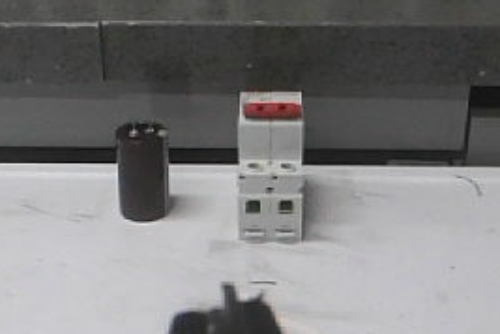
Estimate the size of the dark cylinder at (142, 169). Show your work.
True size ≈ 5.6 cm
Opposite edges: (142, 122), (142, 220)
Size in pixels = 220 − 122 = 98 px
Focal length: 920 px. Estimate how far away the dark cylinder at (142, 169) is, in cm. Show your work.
Depth = focal length × true size / size in pixels = 920 × 5.6 / 98 = 52.6 cm
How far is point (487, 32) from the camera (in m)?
0.548
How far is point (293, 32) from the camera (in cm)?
56.0
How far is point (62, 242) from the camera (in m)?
0.511
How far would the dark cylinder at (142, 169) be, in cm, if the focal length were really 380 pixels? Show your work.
Depth = focal length × true size / size in pixels = 380 × 5.6 / 98 = 21.7 cm
